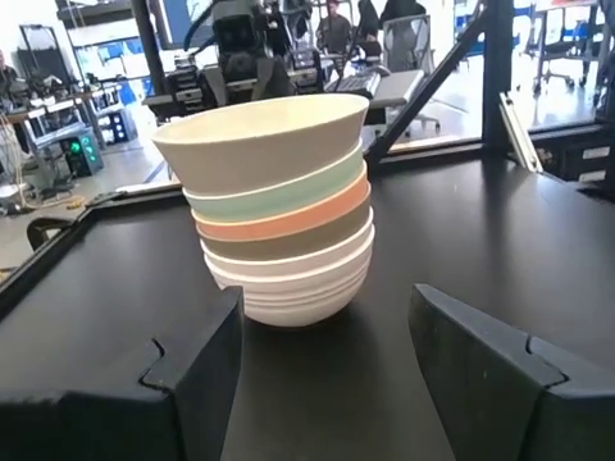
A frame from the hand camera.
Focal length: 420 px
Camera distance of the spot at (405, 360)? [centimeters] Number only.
32.5
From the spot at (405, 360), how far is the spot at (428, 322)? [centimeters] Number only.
25.0
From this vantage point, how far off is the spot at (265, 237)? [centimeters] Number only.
30.1
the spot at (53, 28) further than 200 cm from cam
yes
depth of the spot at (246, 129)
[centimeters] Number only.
37.8
